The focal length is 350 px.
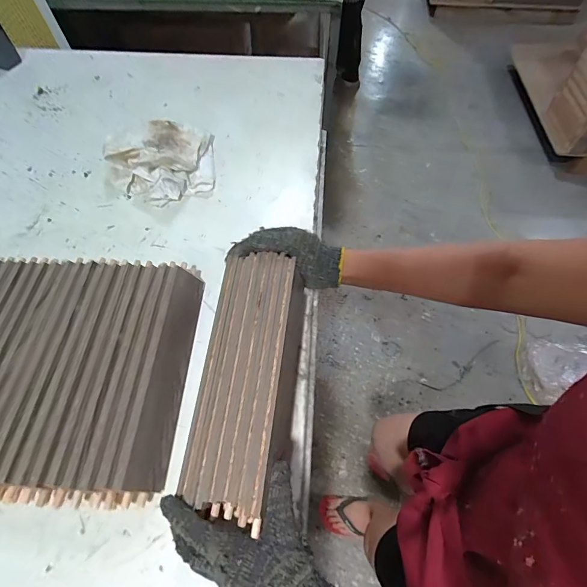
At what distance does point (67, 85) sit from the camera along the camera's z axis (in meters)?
0.84

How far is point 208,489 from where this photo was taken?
343mm

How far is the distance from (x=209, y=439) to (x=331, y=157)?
2052 mm

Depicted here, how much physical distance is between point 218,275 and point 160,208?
19.4 cm

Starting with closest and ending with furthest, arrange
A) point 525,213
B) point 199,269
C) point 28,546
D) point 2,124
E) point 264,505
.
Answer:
1. point 264,505
2. point 28,546
3. point 199,269
4. point 2,124
5. point 525,213

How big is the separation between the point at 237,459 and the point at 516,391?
4.474 feet

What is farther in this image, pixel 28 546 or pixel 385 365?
pixel 385 365

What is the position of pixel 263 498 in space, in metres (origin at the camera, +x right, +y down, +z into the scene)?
(-0.029, 0.194, 0.327)

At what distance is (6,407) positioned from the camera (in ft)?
1.34

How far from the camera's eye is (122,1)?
1.29 m

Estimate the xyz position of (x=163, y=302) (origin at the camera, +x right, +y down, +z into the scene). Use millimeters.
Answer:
(-181, 13, 483)

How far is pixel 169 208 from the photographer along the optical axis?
2.096ft

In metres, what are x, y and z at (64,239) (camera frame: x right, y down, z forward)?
(-0.398, -0.093, 0.600)

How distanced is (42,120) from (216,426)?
0.82m

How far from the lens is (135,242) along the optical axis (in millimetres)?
601

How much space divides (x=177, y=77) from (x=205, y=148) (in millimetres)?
290

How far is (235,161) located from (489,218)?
179.5 cm

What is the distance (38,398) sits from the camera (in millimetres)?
414

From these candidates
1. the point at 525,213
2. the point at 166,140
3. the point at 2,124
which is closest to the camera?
the point at 166,140

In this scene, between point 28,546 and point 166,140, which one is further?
point 166,140

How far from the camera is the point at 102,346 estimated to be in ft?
1.46

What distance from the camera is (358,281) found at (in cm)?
46.3

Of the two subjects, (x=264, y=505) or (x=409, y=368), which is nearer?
(x=264, y=505)
